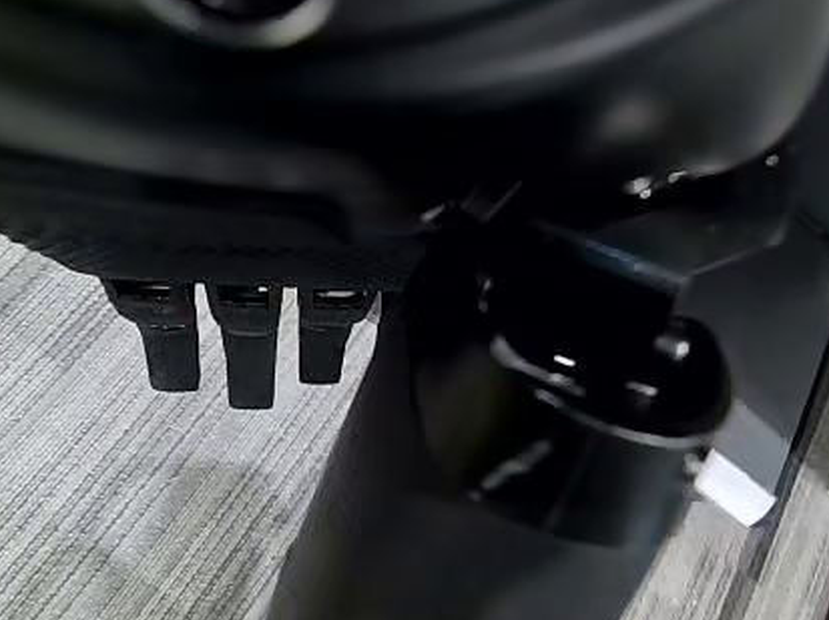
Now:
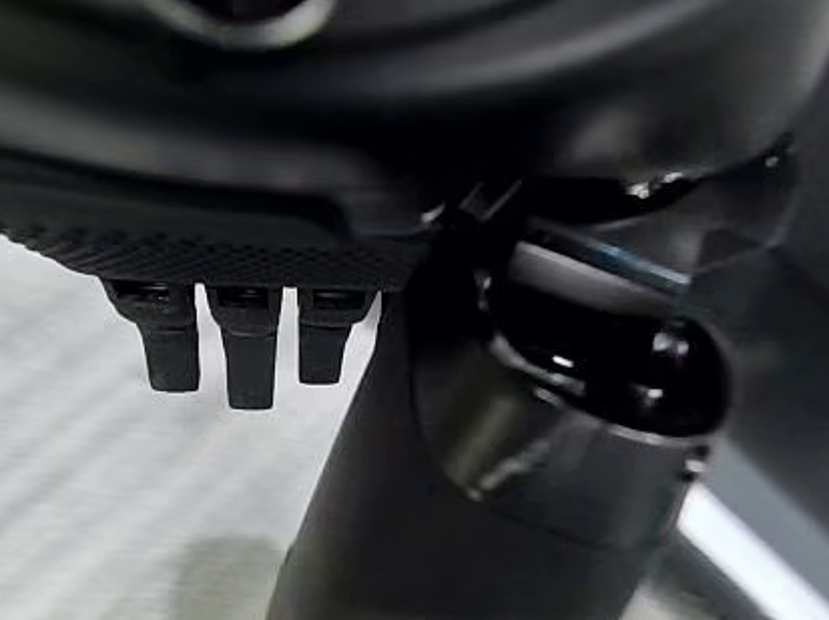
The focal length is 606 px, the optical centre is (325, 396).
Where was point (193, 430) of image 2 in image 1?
[155, 409]
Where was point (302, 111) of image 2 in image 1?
on the gripper
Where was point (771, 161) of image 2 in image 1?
on the gripper
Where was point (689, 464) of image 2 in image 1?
on the gripper
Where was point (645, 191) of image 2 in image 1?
on the gripper
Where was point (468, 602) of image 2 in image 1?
on the gripper
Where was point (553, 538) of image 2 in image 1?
on the gripper
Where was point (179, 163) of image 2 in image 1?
on the gripper
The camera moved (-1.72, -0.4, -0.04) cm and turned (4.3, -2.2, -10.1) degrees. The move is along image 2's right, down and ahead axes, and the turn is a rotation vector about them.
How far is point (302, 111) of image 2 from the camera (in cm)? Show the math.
Same point in image 1: it moves with the camera, so can't triangulate
Depth ≈ 5.2 cm
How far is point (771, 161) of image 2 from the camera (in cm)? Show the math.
Same point in image 1: it moves with the camera, so can't triangulate
Depth ≈ 5.8 cm
